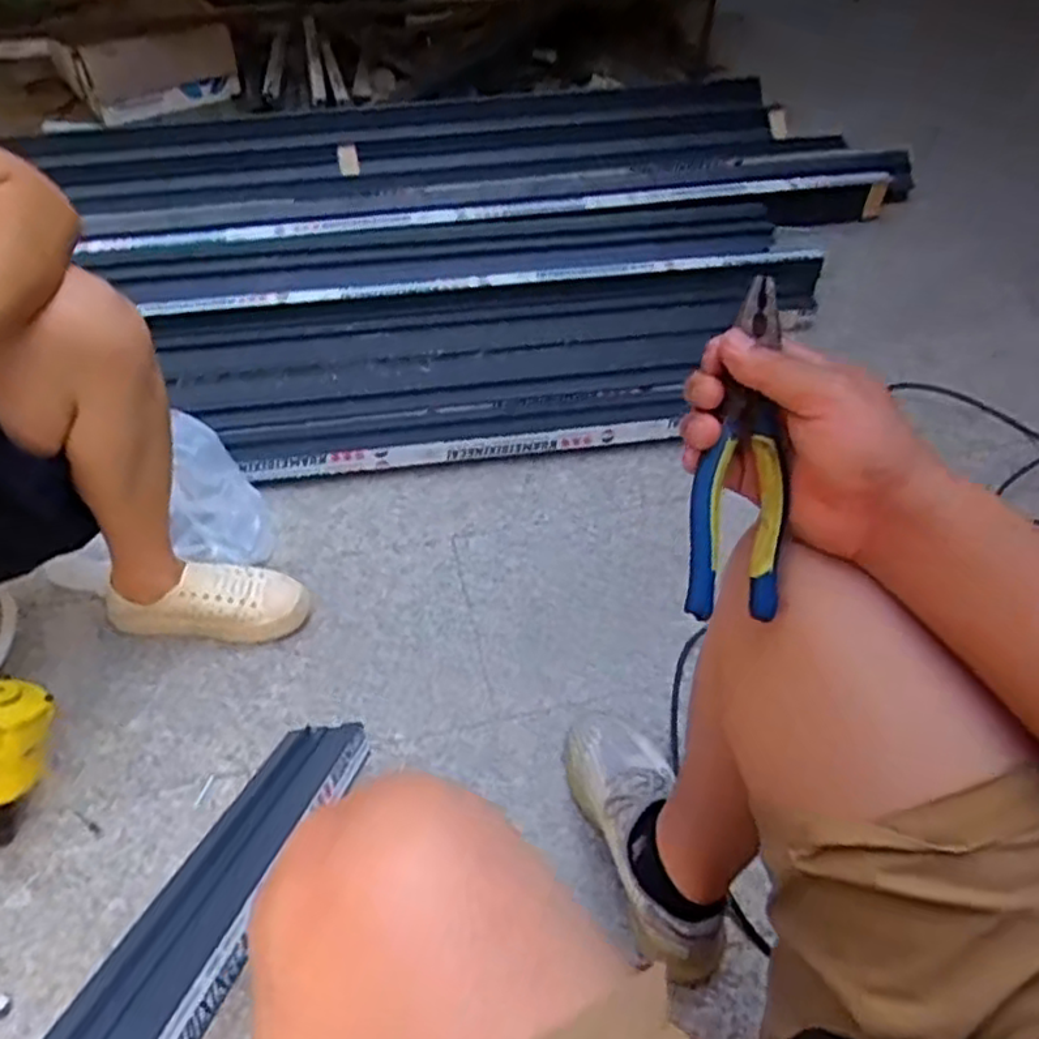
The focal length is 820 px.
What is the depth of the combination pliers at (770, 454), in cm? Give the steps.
Edge pixels: (768, 275), (753, 617)
Actual size parallel to the image plane ≈ 19.4 cm
Apparent size = √((768 - 753)² + (617 - 275)²) = 342 px
Distance = focal length · actual size / apparent size = 820 · 19.4 / 342 = 46.5 cm
